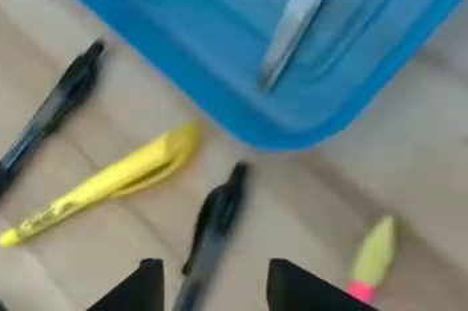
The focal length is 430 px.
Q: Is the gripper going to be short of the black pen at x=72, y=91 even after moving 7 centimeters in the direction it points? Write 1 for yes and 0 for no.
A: 1
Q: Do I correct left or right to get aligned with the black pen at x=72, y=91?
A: The black pen at x=72, y=91? left.
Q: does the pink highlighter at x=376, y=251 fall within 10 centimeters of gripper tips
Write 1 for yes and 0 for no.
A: 1
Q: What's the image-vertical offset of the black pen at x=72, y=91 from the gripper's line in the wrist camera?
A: Shift 3 centimeters up to line up.
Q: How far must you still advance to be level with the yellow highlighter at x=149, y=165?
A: Approx. 9 centimeters.
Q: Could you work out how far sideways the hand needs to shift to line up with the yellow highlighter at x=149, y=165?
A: Around 2 centimeters left.
